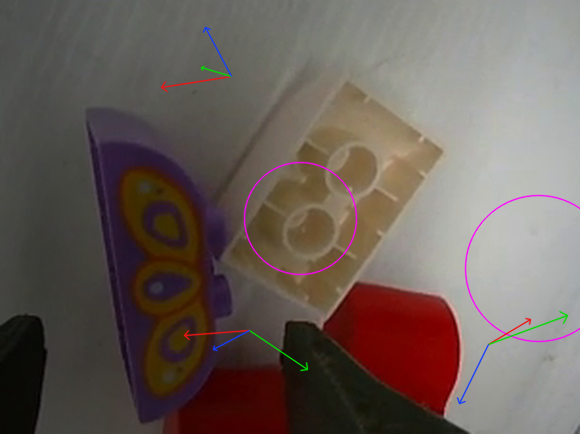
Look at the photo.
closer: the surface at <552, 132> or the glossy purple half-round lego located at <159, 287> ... The glossy purple half-round lego located at <159, 287>.
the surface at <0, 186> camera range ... 6 inches.
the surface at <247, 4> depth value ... 7 inches.
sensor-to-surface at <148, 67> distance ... 6 inches.
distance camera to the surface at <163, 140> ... 7 inches.
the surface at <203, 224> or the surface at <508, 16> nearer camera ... The surface at <203, 224>.
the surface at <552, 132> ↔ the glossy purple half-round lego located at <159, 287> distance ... 4 inches.
